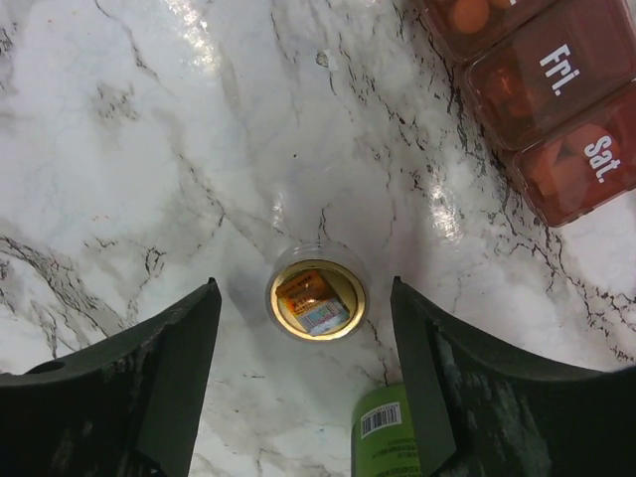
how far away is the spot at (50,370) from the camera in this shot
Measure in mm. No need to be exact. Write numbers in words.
seventy-two millimetres
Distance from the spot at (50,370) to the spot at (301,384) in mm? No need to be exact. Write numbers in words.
one hundred twenty-four millimetres
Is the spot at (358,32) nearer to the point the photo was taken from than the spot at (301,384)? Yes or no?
yes
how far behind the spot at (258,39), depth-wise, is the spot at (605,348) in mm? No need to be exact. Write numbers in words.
thirty-nine millimetres
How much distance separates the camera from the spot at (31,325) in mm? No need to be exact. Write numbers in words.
one hundred seventy-nine millimetres
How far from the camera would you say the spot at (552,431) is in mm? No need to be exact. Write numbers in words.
fifty-one millimetres
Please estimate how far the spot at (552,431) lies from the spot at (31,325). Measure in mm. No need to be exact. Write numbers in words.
two hundred nine millimetres
